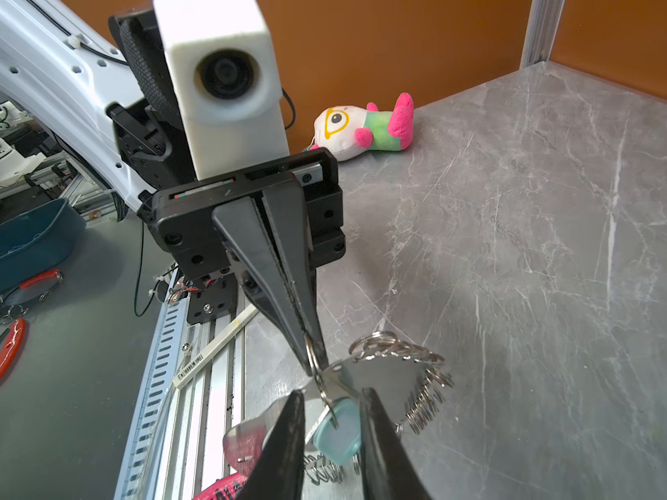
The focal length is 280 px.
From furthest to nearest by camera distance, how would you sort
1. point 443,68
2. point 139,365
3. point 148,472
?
point 443,68, point 139,365, point 148,472

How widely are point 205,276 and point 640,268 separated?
1.361 feet

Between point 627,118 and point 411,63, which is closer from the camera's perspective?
point 627,118

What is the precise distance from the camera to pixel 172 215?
12.8cm

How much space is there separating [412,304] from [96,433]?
393 mm

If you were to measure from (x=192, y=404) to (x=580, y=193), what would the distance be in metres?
0.541

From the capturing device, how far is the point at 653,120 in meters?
0.419

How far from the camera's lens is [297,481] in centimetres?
7.4

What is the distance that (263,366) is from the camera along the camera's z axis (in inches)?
12.87

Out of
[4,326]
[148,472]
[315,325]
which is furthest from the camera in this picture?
[4,326]

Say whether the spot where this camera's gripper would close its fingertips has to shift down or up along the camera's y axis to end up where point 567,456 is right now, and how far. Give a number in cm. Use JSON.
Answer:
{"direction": "down", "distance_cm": 10.0}

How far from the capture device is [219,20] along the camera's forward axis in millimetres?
84

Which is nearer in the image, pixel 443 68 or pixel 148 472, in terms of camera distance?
pixel 148 472

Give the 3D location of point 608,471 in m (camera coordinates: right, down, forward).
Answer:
(0.201, 0.151, 0.209)

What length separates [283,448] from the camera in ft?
0.229

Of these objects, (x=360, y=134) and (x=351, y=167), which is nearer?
(x=360, y=134)

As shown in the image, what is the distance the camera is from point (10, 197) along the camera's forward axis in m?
1.017

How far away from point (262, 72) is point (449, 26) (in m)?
0.680

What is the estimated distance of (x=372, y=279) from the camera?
0.365 meters

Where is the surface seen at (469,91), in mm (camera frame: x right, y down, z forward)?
(297, -325, 609)

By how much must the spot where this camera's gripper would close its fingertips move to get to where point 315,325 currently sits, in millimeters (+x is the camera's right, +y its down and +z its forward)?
(-8, -20, 17)

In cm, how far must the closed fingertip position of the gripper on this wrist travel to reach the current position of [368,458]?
2.0

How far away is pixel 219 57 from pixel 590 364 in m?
0.346

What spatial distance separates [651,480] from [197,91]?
0.354 metres

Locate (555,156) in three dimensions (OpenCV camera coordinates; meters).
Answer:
(0.337, -0.133, 0.423)

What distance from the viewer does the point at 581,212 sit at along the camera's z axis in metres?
0.350

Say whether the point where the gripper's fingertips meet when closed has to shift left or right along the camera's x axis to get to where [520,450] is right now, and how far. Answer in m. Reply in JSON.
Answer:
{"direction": "right", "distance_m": 0.150}
